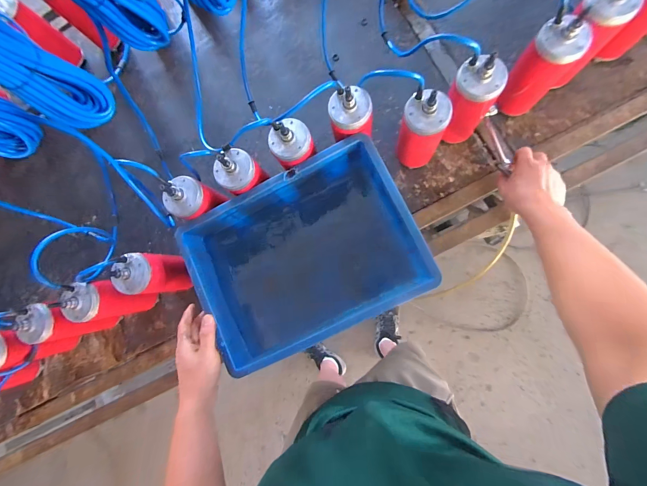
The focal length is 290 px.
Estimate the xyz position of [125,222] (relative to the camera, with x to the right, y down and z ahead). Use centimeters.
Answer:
(-46.8, -4.7, 68.6)

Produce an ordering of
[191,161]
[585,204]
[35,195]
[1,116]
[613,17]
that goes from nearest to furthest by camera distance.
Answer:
[1,116] → [613,17] → [191,161] → [35,195] → [585,204]

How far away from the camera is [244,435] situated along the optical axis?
4.370ft

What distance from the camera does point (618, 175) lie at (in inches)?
48.58

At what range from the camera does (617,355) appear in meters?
0.311

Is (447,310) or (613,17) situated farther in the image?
(447,310)

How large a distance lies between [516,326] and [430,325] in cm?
35.4

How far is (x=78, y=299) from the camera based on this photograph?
0.527 metres

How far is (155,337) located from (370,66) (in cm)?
80.8

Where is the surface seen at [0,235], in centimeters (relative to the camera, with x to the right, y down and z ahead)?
(-93.5, -2.2, 84.2)

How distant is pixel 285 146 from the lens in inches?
19.94

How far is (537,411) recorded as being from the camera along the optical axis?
1202 mm

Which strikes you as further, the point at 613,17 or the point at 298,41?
the point at 298,41

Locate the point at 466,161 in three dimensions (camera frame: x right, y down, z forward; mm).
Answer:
(301, -172, 613)

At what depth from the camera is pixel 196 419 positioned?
0.425 metres

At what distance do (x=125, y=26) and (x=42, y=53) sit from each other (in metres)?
0.094

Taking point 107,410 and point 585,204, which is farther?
point 585,204

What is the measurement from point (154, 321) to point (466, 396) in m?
1.259

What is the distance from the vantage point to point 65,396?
0.721m

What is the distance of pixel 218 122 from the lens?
2.314ft

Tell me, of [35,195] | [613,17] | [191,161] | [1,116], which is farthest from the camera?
[35,195]

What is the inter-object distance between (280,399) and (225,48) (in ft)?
4.529

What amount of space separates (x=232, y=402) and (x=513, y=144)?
1449mm
